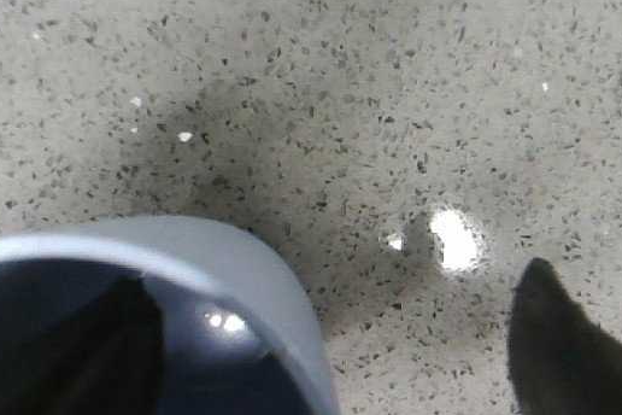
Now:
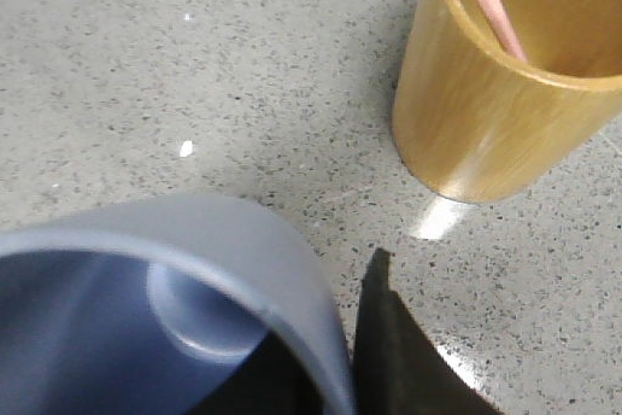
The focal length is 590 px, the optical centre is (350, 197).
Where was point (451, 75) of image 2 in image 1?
out of view
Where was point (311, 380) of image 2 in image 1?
on the gripper
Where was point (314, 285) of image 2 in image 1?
moved
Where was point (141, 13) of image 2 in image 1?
out of view
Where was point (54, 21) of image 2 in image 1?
out of view
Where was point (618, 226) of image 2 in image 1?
out of view
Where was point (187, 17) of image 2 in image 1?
out of view
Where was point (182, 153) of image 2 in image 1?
out of view
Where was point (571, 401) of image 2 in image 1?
out of view
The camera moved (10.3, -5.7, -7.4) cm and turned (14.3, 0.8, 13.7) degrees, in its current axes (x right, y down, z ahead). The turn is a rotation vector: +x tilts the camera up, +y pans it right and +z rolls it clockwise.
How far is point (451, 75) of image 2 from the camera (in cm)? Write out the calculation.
In image 1: out of view, so can't triangulate
Depth by eye ≈ 17.5 cm
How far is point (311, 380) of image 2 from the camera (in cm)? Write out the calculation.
In image 1: it moves with the camera, so can't triangulate
Depth by eye ≈ 8.5 cm
